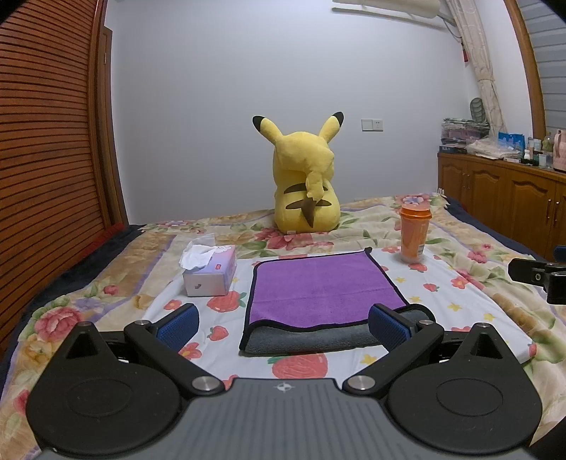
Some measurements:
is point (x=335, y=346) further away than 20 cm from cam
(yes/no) yes
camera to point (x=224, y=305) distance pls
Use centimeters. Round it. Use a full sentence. The depth of point (x=224, y=305) is 49 cm.
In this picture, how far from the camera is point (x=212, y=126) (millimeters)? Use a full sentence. Point (x=212, y=126) has a depth from the camera of 1671 mm.
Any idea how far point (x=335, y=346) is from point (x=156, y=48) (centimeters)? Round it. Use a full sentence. Measured in 3D, the distance from point (x=335, y=346) to point (x=156, y=48) is 219 cm.
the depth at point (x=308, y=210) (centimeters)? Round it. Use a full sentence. From where the picture was taken, point (x=308, y=210) is about 84 cm away.
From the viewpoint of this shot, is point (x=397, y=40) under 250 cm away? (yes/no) yes
